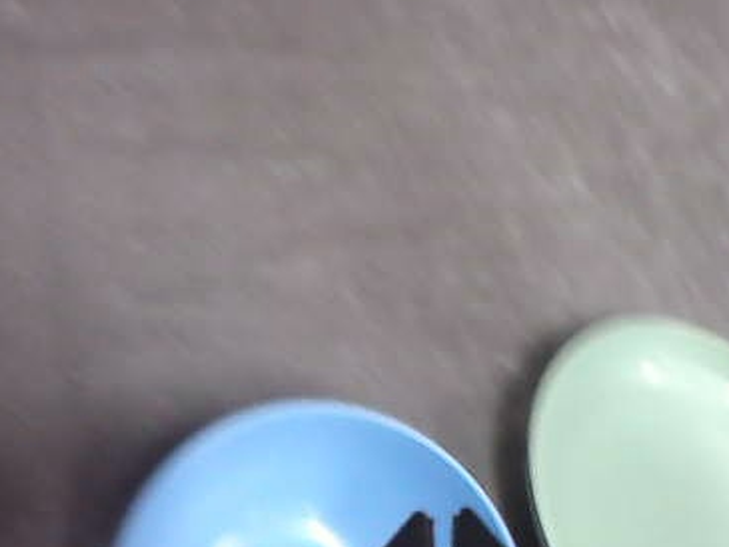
**Question:** Gripper fixed: must the blue bowl at x=272, y=508 move left to align with it?
**Answer:** no

**Question:** As seen in the picture, which way should the gripper move horizontally to close the gap between itself and the green plate at x=706, y=520?
**Answer:** right

